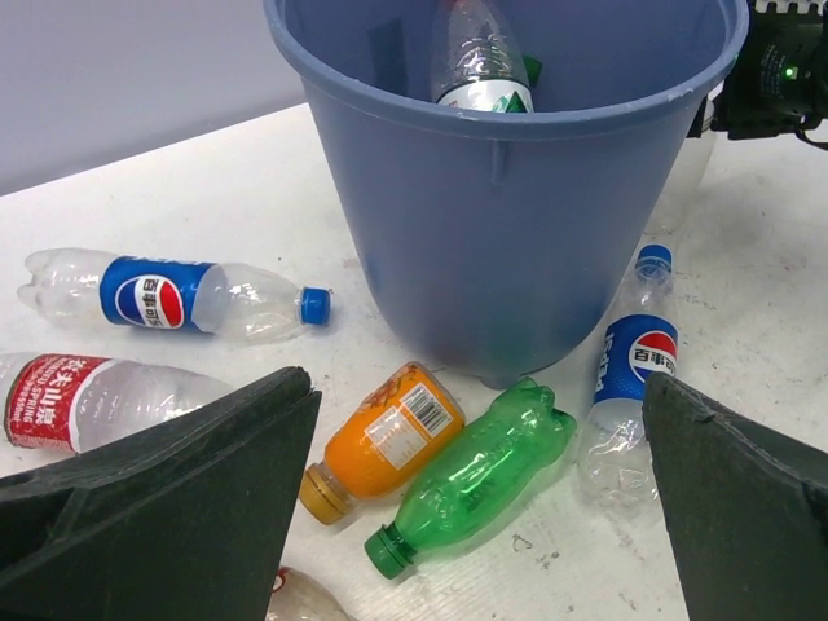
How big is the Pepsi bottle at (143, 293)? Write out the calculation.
True size: about 23.1 cm
Edge pixels: (29, 282), (328, 311)
Apparent size = sqrt((328 - 29)^2 + (311 - 282)^2) = 300 px
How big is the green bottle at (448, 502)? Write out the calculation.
True size: about 15.5 cm
Edge pixels: (379, 569), (553, 402)
Apparent size = sqrt((553 - 379)^2 + (569 - 402)^2) = 241 px
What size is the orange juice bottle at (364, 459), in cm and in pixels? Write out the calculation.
True size: about 11.8 cm
Edge pixels: (310, 512), (441, 387)
Apparent size = sqrt((441 - 310)^2 + (512 - 387)^2) = 181 px
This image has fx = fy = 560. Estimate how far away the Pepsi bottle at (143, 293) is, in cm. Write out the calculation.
Distance = focal length * true size / apparent size = 560 * 23.1 / 300 = 43.1 cm
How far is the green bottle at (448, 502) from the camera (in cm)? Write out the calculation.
Distance = focal length * true size / apparent size = 560 * 15.5 / 241 = 36.0 cm
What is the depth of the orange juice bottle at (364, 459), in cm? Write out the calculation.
Distance = focal length * true size / apparent size = 560 * 11.8 / 181 = 36.5 cm
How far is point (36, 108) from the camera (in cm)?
52.7
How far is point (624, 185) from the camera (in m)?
0.278
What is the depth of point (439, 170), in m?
0.248
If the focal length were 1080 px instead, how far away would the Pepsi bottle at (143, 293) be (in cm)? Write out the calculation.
Distance = focal length * true size / apparent size = 1080 * 23.1 / 300 = 83.2 cm
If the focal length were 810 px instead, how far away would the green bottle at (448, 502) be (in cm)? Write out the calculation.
Distance = focal length * true size / apparent size = 810 * 15.5 / 241 = 52.1 cm
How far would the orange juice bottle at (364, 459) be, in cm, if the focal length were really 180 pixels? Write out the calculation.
Distance = focal length * true size / apparent size = 180 * 11.8 / 181 = 11.7 cm
